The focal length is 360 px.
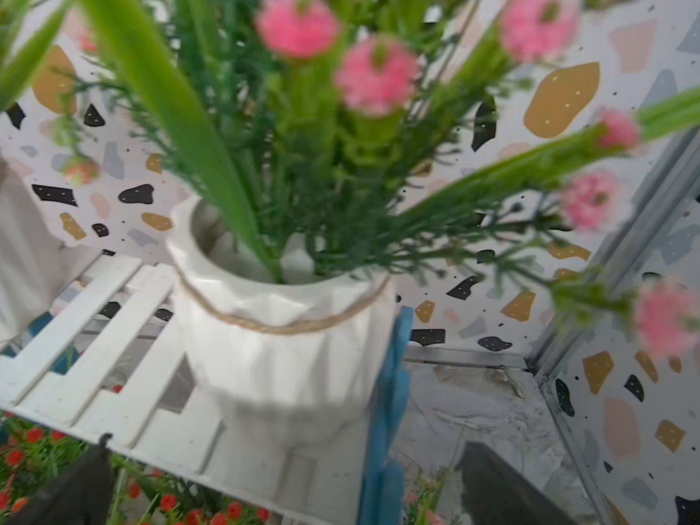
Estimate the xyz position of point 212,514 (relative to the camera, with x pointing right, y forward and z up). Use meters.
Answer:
(-0.086, 0.213, -0.146)

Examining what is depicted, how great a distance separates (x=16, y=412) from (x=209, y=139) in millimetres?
171

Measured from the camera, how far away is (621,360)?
1.583 feet

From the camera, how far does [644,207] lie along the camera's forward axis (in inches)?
16.83

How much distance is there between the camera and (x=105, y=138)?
14.00 inches

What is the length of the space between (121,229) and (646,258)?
62.0cm

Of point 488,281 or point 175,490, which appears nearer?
point 175,490

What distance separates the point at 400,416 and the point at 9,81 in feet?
0.645

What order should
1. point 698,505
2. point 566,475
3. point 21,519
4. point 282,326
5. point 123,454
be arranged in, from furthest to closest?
point 566,475, point 698,505, point 123,454, point 282,326, point 21,519

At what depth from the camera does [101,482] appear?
0.080m

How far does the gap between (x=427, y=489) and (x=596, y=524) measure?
0.850 ft

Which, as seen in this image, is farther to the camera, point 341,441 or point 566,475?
point 566,475

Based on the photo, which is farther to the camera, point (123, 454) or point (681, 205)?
point (681, 205)

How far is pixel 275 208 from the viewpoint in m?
0.091

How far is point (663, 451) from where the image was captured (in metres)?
0.432

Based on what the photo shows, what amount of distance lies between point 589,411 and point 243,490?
1.713ft

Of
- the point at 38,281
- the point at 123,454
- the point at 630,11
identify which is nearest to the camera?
the point at 123,454

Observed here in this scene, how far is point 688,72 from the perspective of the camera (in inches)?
14.33

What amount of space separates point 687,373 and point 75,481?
51.6cm

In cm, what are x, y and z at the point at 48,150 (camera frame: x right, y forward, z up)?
(-34.5, 35.6, 12.1)

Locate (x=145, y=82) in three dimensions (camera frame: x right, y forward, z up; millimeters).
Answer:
(-35, 55, 29)

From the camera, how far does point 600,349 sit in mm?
511

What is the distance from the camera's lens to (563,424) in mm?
557
